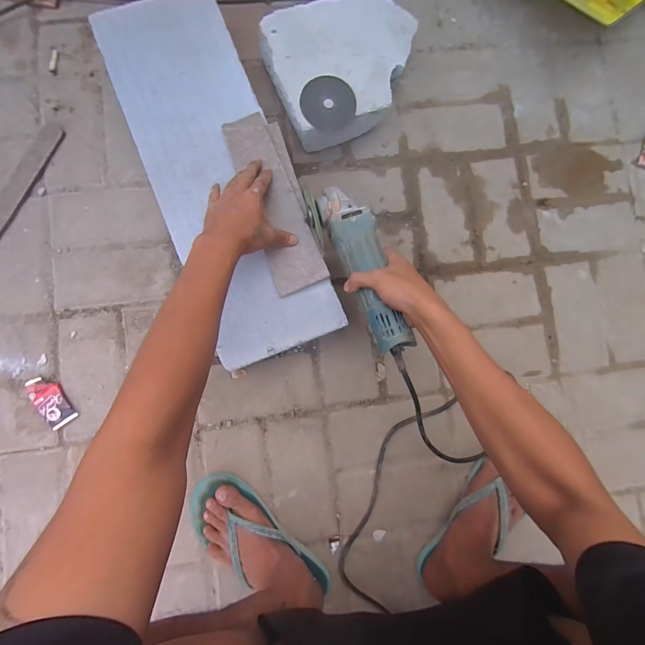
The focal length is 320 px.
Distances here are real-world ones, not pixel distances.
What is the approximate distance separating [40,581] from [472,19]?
2.994 ft

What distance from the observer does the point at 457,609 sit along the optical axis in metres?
0.345

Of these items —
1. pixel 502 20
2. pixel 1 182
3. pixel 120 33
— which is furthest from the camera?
pixel 502 20

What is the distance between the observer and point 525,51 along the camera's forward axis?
60.0 cm

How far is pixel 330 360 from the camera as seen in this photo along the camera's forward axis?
55.5cm

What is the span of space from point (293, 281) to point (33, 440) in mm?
479

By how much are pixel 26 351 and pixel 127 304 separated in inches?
6.55

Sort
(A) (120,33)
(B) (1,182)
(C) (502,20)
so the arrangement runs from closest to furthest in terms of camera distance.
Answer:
(A) (120,33) < (B) (1,182) < (C) (502,20)

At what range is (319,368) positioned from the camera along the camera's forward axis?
552 millimetres

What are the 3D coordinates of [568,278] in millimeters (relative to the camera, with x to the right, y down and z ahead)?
(449, -81, 589)

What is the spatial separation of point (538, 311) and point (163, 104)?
2.306ft

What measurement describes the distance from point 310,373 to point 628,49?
2.794ft

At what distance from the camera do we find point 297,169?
57.2 cm

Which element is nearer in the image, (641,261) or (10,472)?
(10,472)

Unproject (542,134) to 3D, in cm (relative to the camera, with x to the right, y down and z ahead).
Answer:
(40.6, -34.7, 59.5)

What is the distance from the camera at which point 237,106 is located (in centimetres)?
49.5

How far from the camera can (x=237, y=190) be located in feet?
1.408

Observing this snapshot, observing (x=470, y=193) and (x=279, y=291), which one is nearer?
(x=279, y=291)

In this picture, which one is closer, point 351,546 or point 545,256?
point 351,546

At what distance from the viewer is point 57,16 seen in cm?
54.5

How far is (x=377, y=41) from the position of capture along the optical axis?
51.4 cm

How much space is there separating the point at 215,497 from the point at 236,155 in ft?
1.717

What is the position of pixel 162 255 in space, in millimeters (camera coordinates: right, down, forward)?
(-271, -113, 545)
